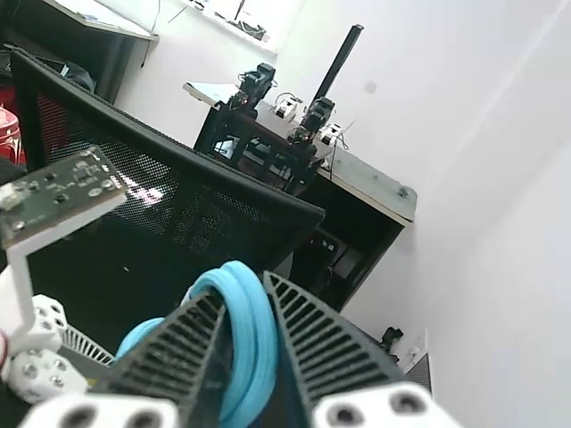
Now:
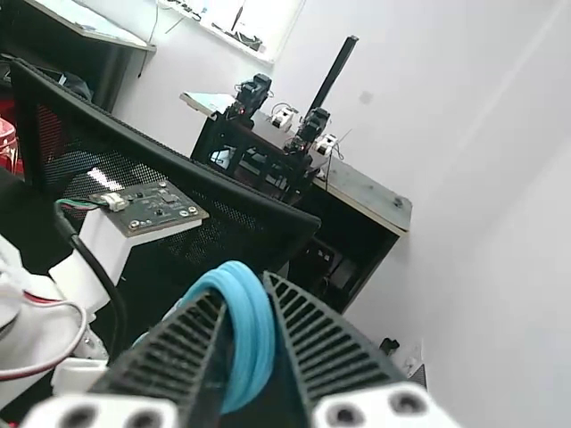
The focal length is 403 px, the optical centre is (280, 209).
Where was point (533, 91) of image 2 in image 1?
[540, 79]
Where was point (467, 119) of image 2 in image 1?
[473, 109]
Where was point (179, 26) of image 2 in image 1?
[182, 15]
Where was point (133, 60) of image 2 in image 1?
[135, 50]
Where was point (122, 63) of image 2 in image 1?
[125, 53]
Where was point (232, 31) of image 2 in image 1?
[235, 20]
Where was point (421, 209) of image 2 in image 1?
[426, 201]
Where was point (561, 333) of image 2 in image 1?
[566, 323]
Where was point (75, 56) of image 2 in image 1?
[77, 46]
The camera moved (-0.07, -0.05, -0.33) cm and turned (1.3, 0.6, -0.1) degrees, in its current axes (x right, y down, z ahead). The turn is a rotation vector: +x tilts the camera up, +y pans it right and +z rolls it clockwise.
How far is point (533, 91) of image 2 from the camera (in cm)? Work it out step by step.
Same point in image 1: (540, 79)
Lens distortion: small
Corrected for the turn = (540, 79) rotated by (-1.3, -0.6, 0.1) degrees = (532, 90)
Parallax in x = 532 − 533 = -1 px, too small to triangulate
Estimated depth ≈ 173.2 cm
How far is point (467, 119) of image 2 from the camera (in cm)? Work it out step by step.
Same point in image 1: (473, 109)
Lens distortion: small
Corrected for the turn = (473, 109) rotated by (-1.3, -0.6, 0.1) degrees = (467, 119)
Parallax in x = 467 − 467 = 0 px, too small to triangulate
Estimated depth ≈ 193.6 cm
